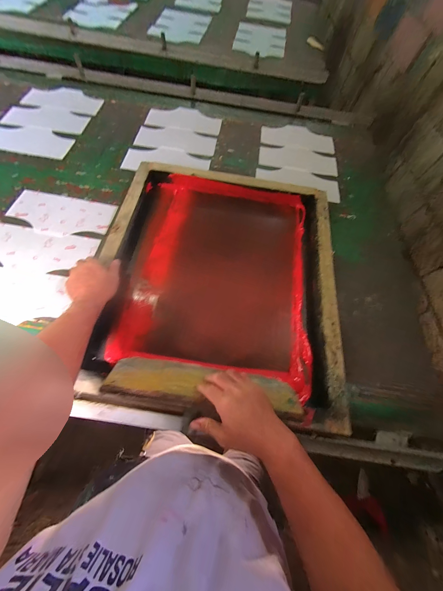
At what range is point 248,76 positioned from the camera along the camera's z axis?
1.25 m

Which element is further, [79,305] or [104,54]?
[104,54]

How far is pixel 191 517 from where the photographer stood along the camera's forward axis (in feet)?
0.90

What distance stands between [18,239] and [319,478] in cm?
90.1

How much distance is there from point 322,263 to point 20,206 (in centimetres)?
94.0

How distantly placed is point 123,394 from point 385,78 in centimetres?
283.0

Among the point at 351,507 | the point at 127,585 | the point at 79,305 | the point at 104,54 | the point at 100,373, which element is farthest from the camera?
the point at 104,54

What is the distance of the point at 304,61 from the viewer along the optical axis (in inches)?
51.99

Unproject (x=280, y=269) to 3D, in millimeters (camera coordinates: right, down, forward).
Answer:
(174, -76, 640)

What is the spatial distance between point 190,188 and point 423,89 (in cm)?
183.3

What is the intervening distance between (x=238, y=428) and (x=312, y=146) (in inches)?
43.18

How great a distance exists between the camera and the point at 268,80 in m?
1.24

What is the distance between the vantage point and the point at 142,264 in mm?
613

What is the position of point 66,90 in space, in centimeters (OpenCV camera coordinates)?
(-70.8, -93.5, 99.3)

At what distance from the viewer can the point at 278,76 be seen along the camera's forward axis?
1.25m

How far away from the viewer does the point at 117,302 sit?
0.56 metres

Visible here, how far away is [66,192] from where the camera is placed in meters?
0.72

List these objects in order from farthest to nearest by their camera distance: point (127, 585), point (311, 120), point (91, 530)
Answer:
point (311, 120)
point (91, 530)
point (127, 585)

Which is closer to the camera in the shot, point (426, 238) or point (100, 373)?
point (100, 373)

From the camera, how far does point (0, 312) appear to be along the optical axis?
54.8 cm

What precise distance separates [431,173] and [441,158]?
0.08 m

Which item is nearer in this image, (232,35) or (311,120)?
(311,120)

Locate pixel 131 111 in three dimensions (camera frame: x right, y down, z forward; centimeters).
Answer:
(-38.8, -79.7, 94.1)
